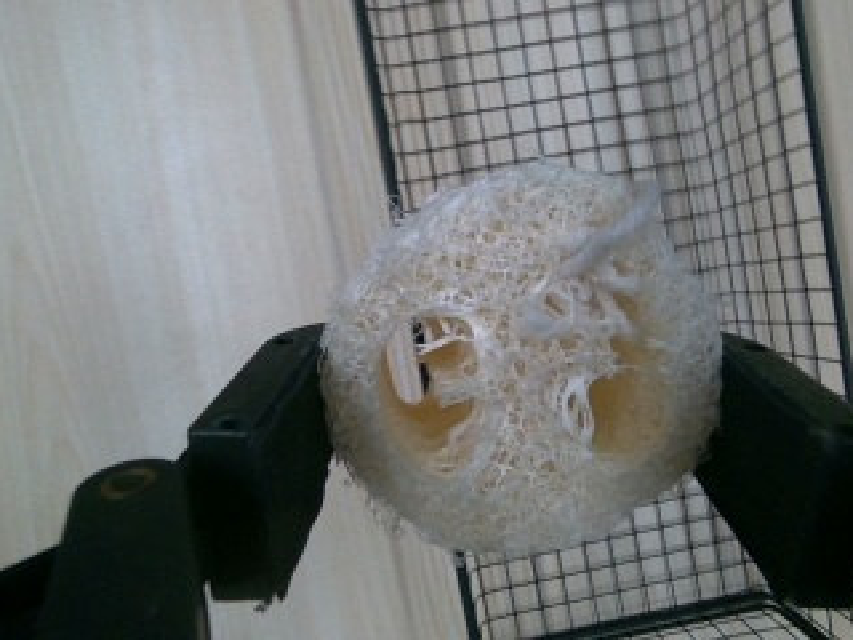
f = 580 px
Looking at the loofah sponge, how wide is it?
0.06 m

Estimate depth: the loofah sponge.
0.08 m

